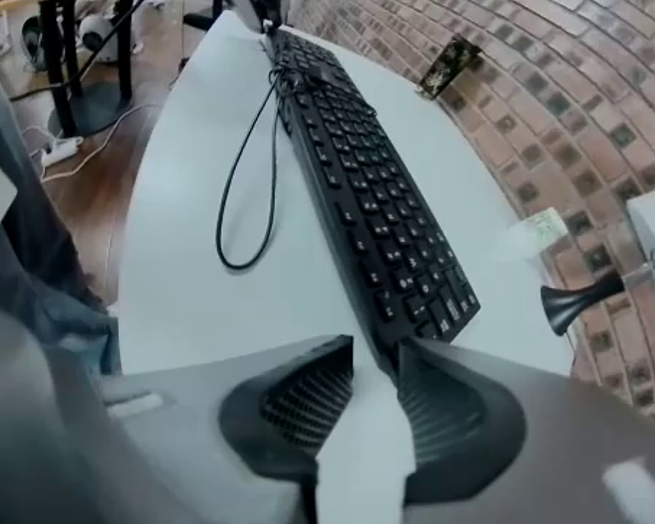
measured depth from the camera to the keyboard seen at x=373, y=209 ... 15 cm
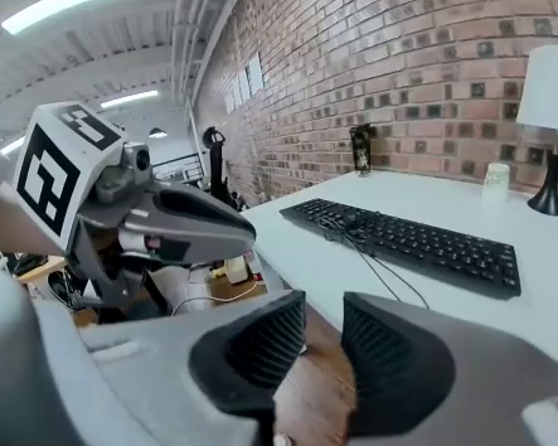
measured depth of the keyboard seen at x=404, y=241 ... 25 cm
